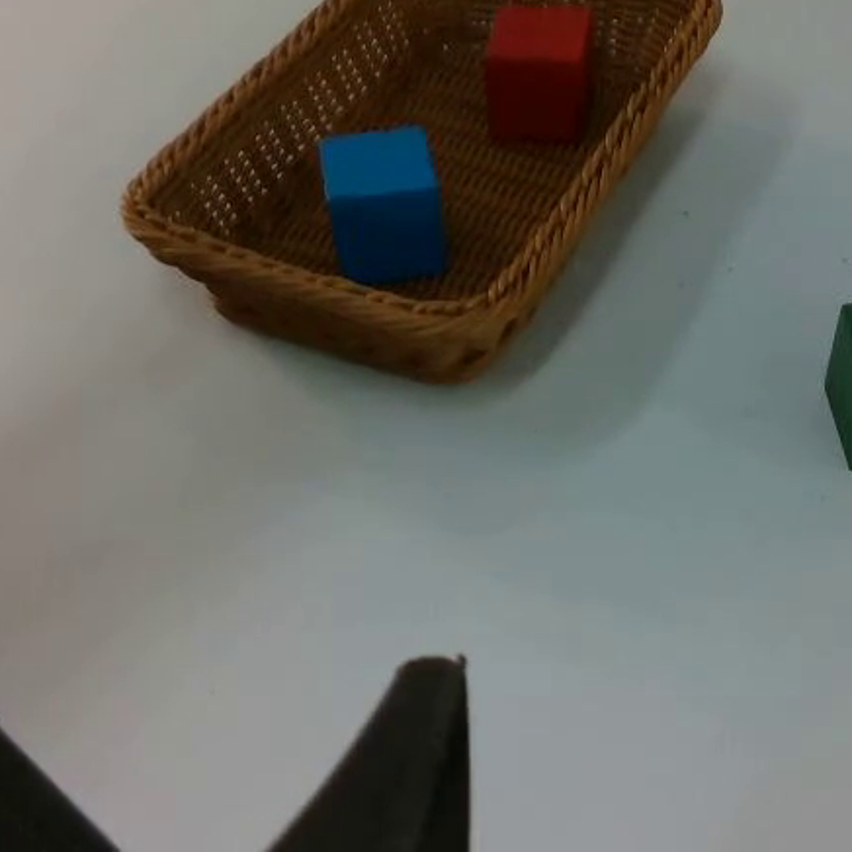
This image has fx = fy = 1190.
- With pixel rows counted downward from the top edge, which has the larger row number, the red cube at (540,45) or the blue cube at (383,188)?
= the blue cube
- If the camera photo were rotated 360 degrees, which side of the blue cube at (383,188) would the red cube at (540,45) appear on: left or right?
= right
- From the middle of the image, which direction, left or right, should a sideways sweep go so that it meets the wicker basket at (227,206) on its way to the border?
= left
- Which direction should the red cube at (540,45) be nudged, left or right, to bring it sideways toward the blue cube at (383,188) in the picture?
= left
